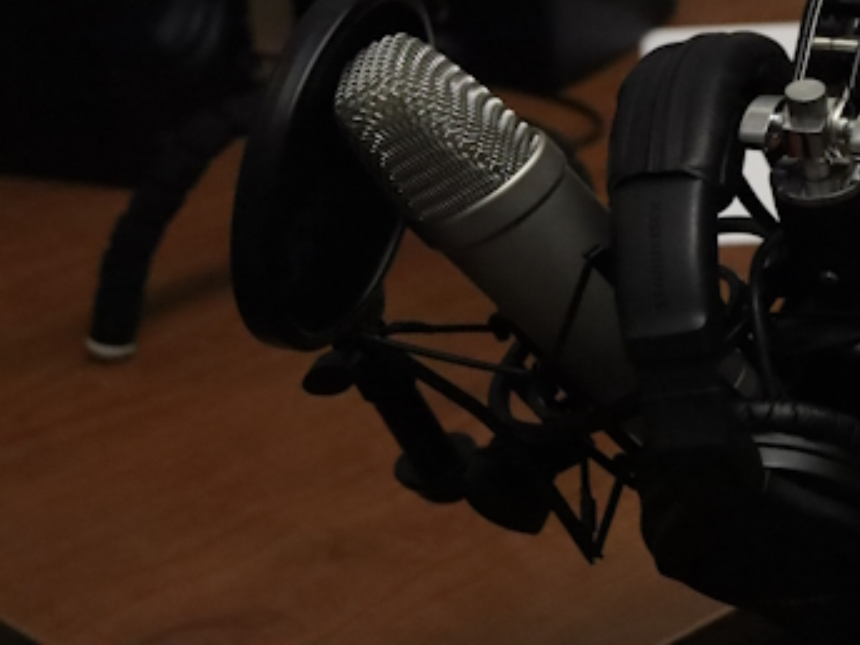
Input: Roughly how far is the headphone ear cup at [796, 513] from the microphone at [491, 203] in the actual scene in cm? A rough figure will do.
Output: 14 centimetres
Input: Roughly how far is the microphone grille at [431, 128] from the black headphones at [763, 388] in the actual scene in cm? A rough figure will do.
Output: 14 centimetres
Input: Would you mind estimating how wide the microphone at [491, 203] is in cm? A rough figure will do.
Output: 5 centimetres
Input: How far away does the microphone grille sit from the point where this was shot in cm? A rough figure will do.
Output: 82 centimetres
